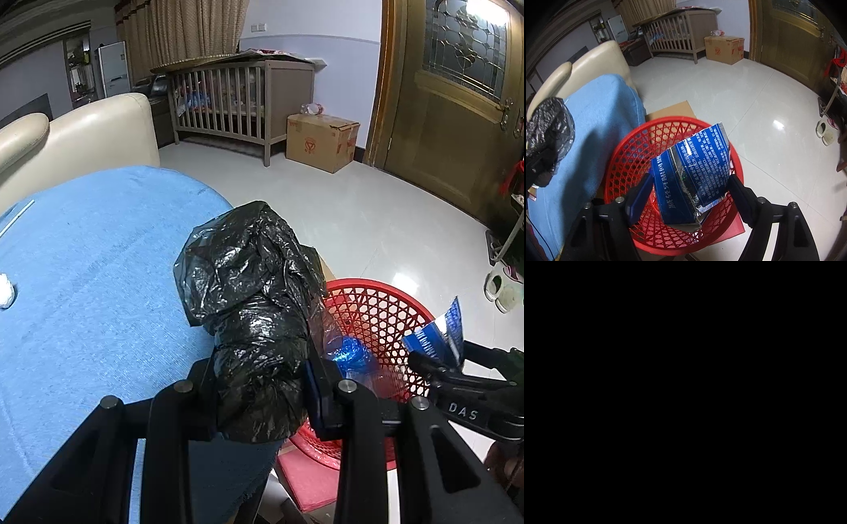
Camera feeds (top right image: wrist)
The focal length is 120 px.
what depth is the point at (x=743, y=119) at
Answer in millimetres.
898

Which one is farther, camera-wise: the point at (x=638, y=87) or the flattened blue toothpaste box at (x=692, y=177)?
point at (x=638, y=87)

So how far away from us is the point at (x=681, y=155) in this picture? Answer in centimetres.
10.0

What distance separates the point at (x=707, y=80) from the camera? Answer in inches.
49.6

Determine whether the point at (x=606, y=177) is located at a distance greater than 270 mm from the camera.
No.

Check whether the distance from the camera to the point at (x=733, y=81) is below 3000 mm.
Yes.

